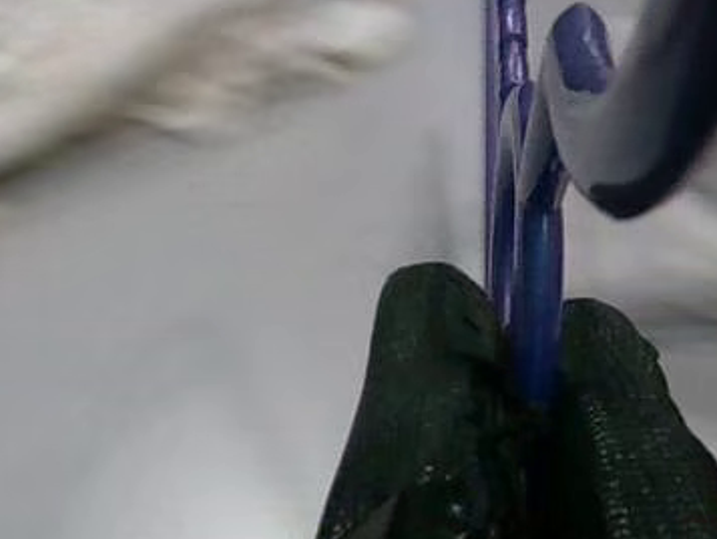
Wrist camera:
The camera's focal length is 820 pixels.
> Find the distance between pixel (x=442, y=141) and the camera. Answer in mm. Answer in JSON.
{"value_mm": 370}
> What's the camera's distance to pixel (x=246, y=171) in mm? Answer in JSON.
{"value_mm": 372}
> From this vantage point, how far off is pixel (x=352, y=107) in mm? Answer in JSON.
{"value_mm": 412}
